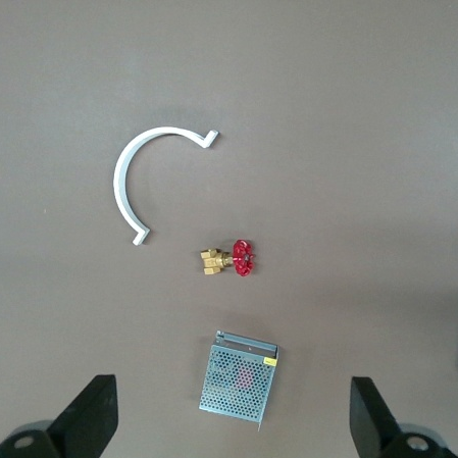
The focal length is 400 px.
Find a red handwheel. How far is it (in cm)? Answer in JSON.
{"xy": [242, 250], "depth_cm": 55.0}
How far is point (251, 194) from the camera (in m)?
0.570
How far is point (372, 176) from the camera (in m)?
0.555
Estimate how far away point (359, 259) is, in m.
0.579
